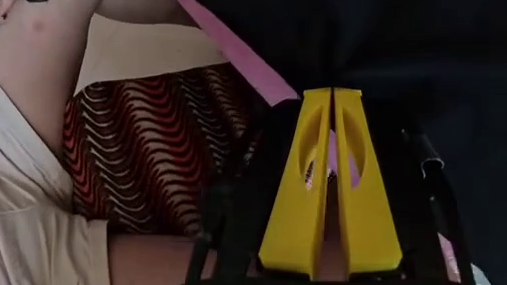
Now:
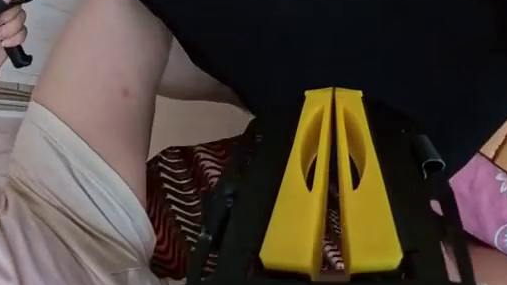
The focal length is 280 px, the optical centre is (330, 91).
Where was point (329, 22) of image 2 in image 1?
out of view
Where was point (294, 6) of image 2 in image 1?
out of view
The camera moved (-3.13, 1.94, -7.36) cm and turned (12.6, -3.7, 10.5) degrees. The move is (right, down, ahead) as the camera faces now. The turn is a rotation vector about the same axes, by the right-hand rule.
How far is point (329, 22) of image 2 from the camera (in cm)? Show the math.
Match in image 1: out of view, so can't triangulate
Estimated depth ≈ 26.4 cm
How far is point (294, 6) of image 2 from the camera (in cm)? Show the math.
Match in image 1: out of view, so can't triangulate
Estimated depth ≈ 27.2 cm
